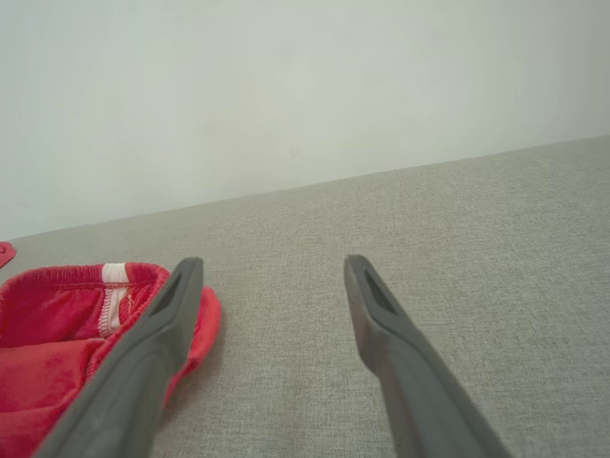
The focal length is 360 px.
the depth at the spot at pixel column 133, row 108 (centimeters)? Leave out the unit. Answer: 57.6
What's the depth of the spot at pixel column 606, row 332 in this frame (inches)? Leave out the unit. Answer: 6.9
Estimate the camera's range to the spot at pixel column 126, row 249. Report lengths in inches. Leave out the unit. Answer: 14.6
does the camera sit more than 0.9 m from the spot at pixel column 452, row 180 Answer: No
